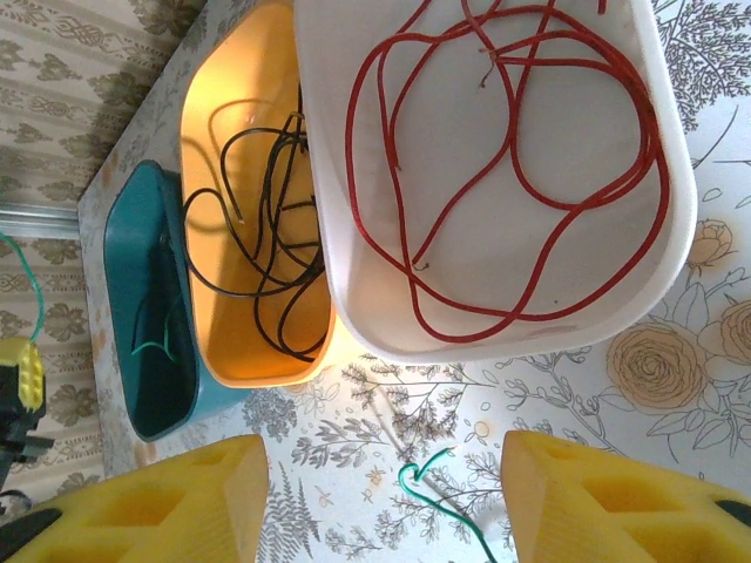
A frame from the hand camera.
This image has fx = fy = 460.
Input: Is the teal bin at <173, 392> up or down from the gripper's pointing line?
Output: down
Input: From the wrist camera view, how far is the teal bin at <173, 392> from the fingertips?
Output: 0.439 m
